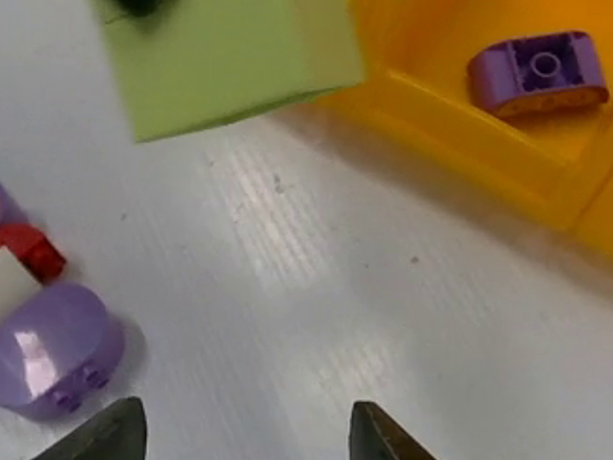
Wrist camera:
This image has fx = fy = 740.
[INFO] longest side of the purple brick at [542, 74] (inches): 2.3
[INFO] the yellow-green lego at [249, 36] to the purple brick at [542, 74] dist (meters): 0.280
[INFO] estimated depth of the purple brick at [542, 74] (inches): 13.5
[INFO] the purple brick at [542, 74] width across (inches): 1.4
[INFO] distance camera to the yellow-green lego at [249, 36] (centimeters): 10.7
